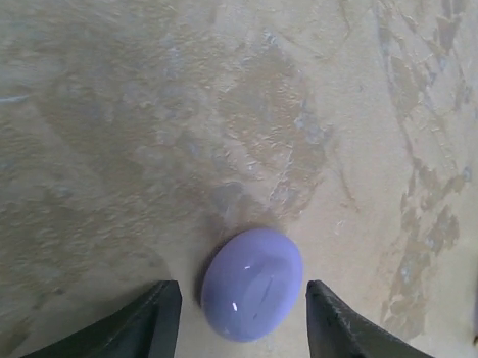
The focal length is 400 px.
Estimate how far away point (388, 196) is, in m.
0.25
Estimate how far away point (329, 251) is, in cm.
22.0
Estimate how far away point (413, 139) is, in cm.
25.0
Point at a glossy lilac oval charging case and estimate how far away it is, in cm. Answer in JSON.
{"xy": [250, 285], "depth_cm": 15.3}
